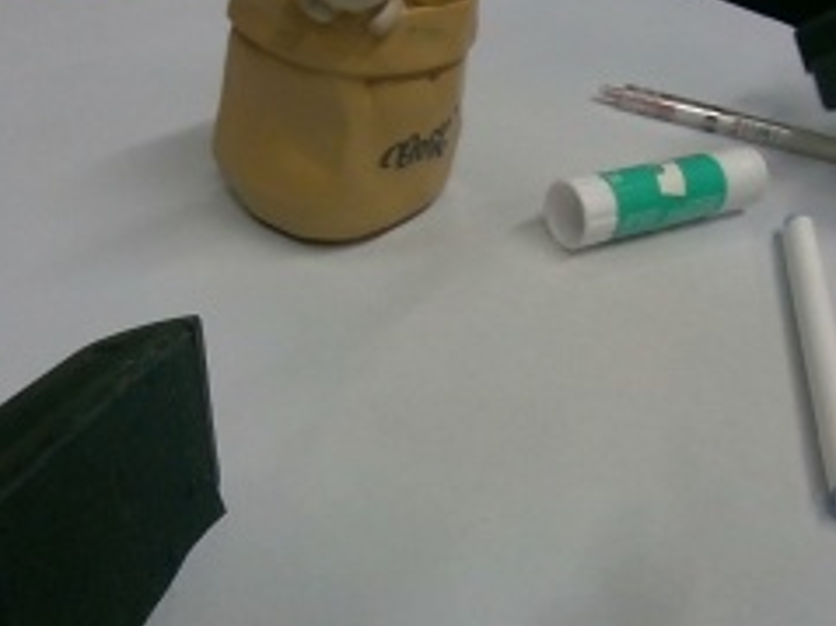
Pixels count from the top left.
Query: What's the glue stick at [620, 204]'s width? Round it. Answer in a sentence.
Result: Side to side, the width of the glue stick at [620, 204] is about 2 cm.
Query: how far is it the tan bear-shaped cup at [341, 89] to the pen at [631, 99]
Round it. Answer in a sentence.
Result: Taking depth into account, the tan bear-shaped cup at [341, 89] and the pen at [631, 99] are 20 cm apart.
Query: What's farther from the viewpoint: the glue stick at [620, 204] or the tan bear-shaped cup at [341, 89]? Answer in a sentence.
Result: Of the glue stick at [620, 204] and the tan bear-shaped cup at [341, 89], the one farther from the camera is the glue stick.
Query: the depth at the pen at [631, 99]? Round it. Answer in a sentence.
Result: The z-distance from the camera to the pen at [631, 99] is 38 cm.
